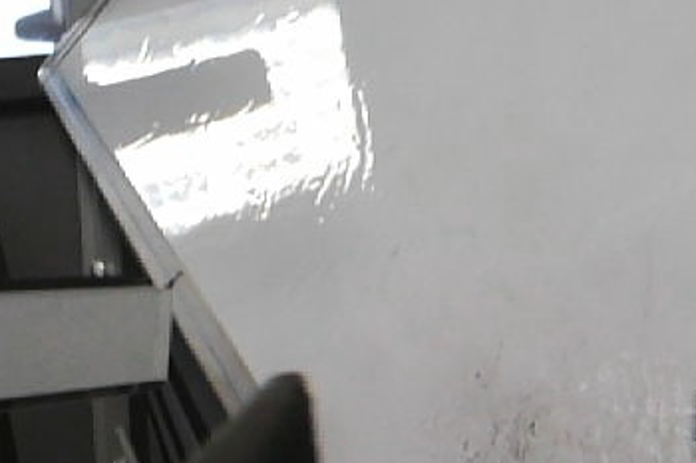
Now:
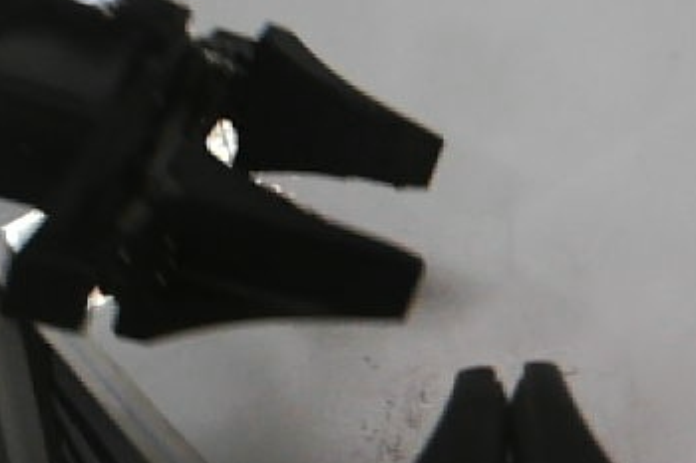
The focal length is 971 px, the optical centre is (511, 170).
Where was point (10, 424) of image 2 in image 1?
hidden
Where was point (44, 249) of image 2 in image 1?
moved
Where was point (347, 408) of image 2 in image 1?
[450, 423]
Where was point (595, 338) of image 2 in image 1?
out of view
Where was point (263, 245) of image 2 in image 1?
moved
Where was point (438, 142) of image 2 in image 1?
moved
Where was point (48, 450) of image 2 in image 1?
hidden
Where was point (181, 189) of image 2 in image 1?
moved
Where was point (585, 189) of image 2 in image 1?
out of view
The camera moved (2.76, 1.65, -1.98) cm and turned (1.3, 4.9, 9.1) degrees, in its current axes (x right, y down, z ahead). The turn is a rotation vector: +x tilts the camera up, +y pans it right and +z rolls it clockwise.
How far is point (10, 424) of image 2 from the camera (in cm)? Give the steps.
Match in image 1: hidden, so can't triangulate
Depth by eye ≈ 95.8 cm
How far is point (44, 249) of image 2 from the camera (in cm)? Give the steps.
Match in image 1: it moved, so can't triangulate
Depth by eye ≈ 23.8 cm
